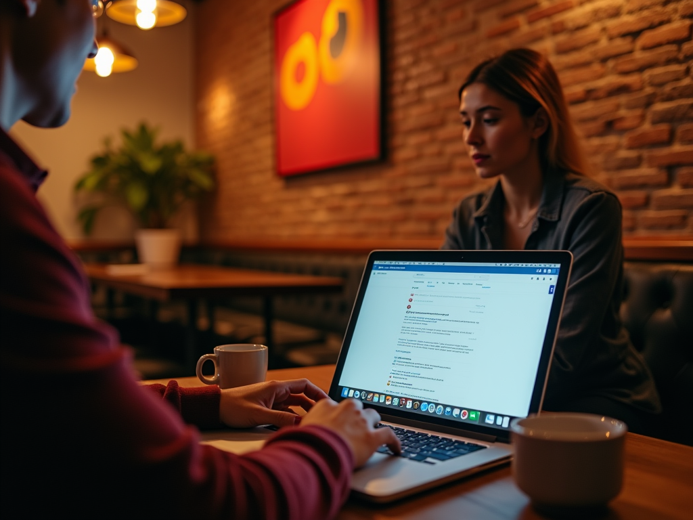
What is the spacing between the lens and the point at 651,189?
2309 millimetres

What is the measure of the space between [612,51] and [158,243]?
10.6 feet

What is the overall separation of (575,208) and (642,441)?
2.59ft

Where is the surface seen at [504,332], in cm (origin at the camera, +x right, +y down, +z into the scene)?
(21, 10, 84)

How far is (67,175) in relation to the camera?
227 inches

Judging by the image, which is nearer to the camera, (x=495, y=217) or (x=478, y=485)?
(x=478, y=485)

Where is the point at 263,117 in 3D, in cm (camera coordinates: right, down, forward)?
(-67, -115, 504)

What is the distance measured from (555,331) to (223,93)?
5.38 metres

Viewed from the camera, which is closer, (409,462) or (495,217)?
(409,462)

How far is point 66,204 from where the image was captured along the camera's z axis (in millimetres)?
5770

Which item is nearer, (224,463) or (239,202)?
(224,463)

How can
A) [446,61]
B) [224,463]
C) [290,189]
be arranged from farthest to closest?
1. [290,189]
2. [446,61]
3. [224,463]

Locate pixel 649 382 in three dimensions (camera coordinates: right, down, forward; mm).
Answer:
(747, 301, 1542)

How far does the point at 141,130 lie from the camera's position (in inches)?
224

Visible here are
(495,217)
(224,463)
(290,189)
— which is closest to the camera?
(224,463)

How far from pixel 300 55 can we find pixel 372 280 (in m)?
3.71

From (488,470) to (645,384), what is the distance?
0.99m

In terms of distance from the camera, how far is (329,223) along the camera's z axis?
4250 mm

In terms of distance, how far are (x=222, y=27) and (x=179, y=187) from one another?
1.52m

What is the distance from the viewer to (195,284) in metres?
2.75

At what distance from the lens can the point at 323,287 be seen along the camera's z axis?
2.93 m

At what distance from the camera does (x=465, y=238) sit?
72.2 inches

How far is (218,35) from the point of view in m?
5.81
